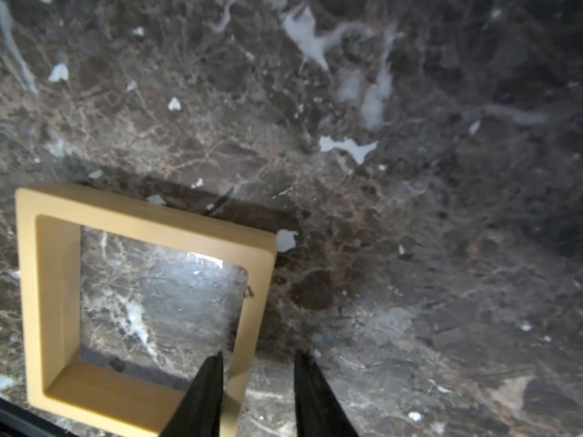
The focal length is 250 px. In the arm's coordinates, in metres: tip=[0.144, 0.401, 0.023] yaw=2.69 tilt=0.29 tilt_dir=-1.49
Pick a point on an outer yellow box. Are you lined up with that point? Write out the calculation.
Outer yellow box: pixel (117, 402)
Going straight down, the gripper lands at: (257, 364)
Gap right in the picture ≈ -0.062 m
Gap up in the picture ≈ -0.024 m
Picture right, in the arm's axes = (cos(yaw), sin(yaw)) = (cos(2.69), sin(2.69)) = (-0.900, 0.436)
Picture up, in the arm's axes = (-sin(yaw), cos(yaw)) = (-0.436, -0.900)
Move = gap right · picture right + gap up · picture up = -0.062 · (-0.900, 0.436) + (-0.024) · (-0.436, -0.900) = (0.066, -0.005) m
Target = tip + move = (0.144, 0.401) + (0.066, -0.005) = (0.210, 0.396) m
Length of the move = √(0.066² + (-0.005)²) = 0.066 m
Lined up (within 0.02 m)? 0.066 ≥ 0.02, so no
